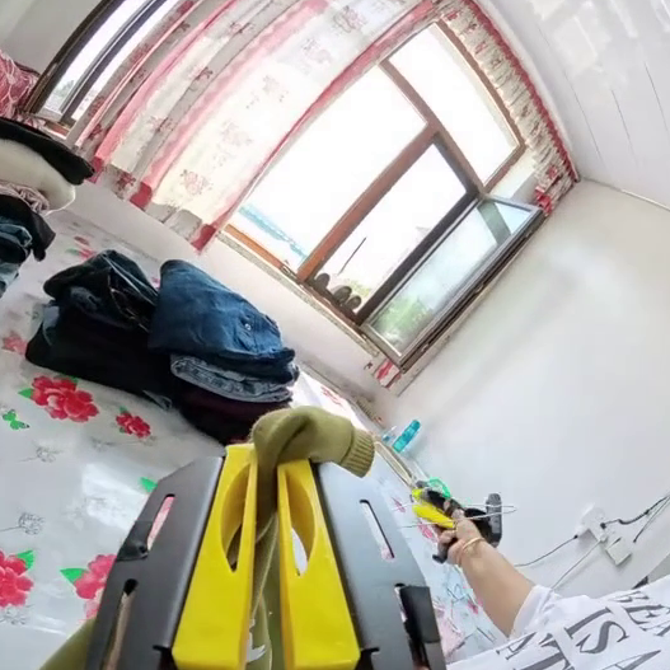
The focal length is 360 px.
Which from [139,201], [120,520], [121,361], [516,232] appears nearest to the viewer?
[120,520]

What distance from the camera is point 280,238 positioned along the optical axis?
2.726 meters

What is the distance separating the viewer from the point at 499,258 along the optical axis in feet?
8.746

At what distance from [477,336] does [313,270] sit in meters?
1.370

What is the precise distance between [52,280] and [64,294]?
0.130 meters

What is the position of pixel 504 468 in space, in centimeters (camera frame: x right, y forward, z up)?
(116.4, 216.3, -80.7)

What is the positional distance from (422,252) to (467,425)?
4.898 ft

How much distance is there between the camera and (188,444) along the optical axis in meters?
0.845

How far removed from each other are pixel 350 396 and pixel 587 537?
6.691ft

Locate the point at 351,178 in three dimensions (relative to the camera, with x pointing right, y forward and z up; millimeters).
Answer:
(154, 2742, 1216)

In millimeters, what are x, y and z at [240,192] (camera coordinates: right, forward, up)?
(-538, 2144, 903)

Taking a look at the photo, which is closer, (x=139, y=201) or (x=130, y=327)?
(x=130, y=327)

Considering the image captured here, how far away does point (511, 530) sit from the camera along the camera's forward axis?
1894mm

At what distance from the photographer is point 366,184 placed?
9.174 ft

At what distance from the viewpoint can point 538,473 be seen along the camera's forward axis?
1.991 metres

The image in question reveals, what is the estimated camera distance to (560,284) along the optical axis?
250.1 cm

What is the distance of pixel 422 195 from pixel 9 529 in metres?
3.301

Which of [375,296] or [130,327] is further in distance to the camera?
[375,296]

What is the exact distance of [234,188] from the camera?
2127 millimetres

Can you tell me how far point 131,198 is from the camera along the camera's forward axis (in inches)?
74.38

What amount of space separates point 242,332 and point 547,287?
97.54 inches

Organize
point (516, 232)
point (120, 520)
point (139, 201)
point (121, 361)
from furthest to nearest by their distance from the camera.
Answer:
point (516, 232) > point (139, 201) > point (121, 361) > point (120, 520)

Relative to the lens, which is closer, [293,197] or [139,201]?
[139,201]
